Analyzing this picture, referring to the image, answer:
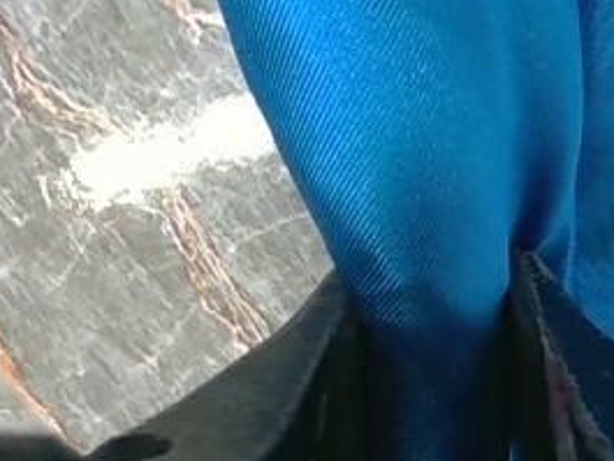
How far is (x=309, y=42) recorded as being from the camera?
0.358 ft

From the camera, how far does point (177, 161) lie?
0.15 m

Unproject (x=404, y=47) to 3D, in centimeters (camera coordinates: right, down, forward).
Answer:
(1.2, -2.2, 10.8)

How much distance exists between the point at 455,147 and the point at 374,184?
0.037ft

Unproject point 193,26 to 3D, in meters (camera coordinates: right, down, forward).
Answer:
(-0.018, -0.032, 0.144)

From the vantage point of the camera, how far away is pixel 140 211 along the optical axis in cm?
16.0

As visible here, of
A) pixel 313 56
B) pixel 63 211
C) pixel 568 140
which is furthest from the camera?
pixel 63 211

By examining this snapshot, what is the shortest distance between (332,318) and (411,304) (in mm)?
11

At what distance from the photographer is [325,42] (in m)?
0.11

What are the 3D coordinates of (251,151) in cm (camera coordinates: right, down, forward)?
(-0.9, -1.3, 15.1)

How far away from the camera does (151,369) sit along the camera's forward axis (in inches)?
6.82

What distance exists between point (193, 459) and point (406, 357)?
0.169 ft

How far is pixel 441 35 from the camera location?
0.11m

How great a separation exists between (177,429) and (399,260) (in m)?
0.04

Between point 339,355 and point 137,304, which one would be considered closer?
point 339,355

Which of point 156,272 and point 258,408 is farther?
point 156,272

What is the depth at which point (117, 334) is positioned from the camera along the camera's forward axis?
0.17m

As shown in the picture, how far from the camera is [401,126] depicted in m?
0.11

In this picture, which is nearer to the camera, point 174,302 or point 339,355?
point 339,355

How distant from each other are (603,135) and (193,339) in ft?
0.27

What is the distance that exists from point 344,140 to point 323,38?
1.3cm

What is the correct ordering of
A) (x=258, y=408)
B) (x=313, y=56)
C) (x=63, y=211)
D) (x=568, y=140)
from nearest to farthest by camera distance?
1. (x=258, y=408)
2. (x=313, y=56)
3. (x=568, y=140)
4. (x=63, y=211)

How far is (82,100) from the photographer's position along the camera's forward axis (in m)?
0.15
